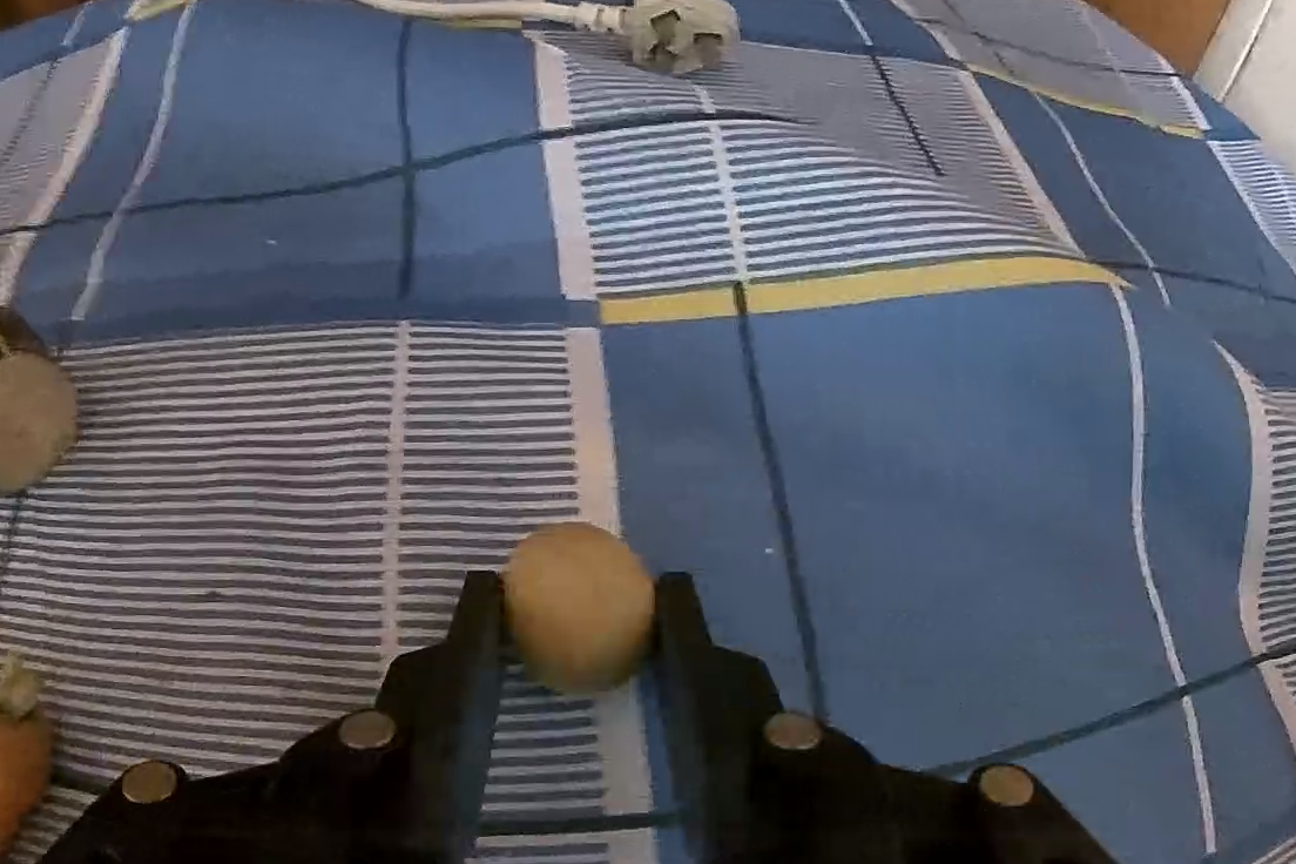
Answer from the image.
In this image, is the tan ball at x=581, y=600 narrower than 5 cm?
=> yes
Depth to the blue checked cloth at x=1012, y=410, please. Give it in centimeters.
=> About 14.4 cm.
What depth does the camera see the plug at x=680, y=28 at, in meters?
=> About 0.211 m.
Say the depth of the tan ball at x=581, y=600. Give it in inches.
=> It's about 4.0 in away.
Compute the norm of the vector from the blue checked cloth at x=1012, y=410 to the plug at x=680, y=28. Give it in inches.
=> It's about 6.1 in.
